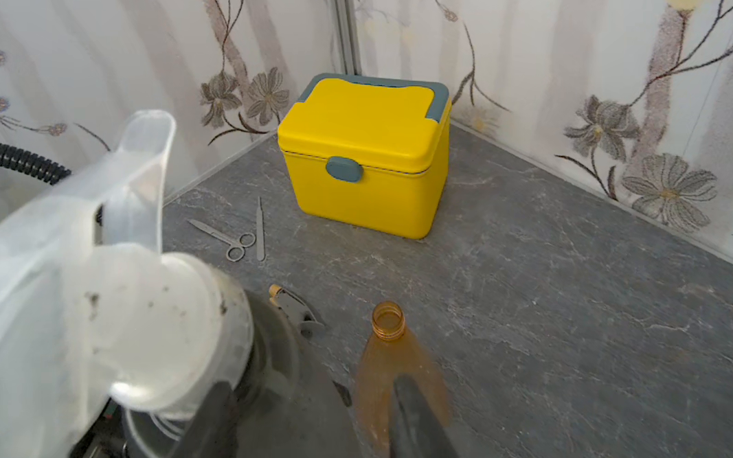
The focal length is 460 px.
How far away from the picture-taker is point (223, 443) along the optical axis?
0.090 metres

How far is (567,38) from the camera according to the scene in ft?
2.059

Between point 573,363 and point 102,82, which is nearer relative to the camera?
point 573,363

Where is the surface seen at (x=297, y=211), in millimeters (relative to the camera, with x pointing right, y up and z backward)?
(-110, 29, -730)

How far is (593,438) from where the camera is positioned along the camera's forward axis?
0.517 metres

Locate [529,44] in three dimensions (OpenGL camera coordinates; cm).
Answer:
(23.0, 24.8, -66.8)

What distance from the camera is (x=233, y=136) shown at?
2.851 ft

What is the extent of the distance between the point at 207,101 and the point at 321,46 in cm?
26.5

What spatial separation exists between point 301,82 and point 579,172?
518 mm

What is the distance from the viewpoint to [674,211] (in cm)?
66.9

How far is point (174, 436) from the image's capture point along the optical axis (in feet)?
0.449

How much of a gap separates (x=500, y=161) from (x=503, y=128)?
0.209ft

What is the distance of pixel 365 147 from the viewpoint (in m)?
0.579

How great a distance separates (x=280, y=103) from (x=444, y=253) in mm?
455

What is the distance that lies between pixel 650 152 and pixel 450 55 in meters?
0.313

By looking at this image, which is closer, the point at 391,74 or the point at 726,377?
the point at 726,377

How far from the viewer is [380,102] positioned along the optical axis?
0.629 meters

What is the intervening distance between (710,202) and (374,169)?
1.332 ft

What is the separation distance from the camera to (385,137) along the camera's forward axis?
0.585 meters

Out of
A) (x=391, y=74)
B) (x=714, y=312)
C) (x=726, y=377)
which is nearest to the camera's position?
(x=726, y=377)

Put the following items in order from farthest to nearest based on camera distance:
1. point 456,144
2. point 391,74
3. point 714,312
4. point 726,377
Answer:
point 391,74, point 456,144, point 714,312, point 726,377

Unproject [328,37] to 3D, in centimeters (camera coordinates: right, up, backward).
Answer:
(-7.6, 36.6, -90.5)

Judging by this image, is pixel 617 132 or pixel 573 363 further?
pixel 617 132
